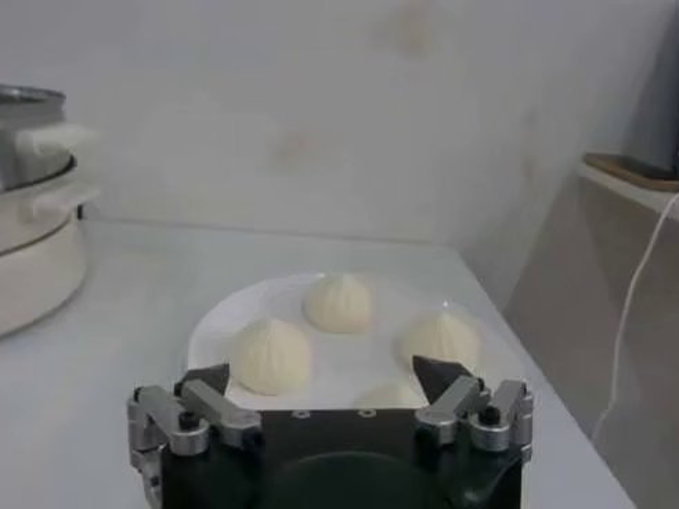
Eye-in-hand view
- far object the spot at (351, 403) vs the spot at (497, 454): the spot at (351, 403)
- the spot at (123, 79) camera range: 650 mm
- the spot at (282, 346) depth estimate: 434 mm
- the spot at (645, 285)-the spot at (235, 451) closer to camera: the spot at (235, 451)
- the spot at (282, 346) to the spot at (235, 451) dist: 295 mm
- lens-to-spot at (46, 260) distance: 448 mm
- the spot at (645, 285) / the spot at (497, 454) distance: 765 mm
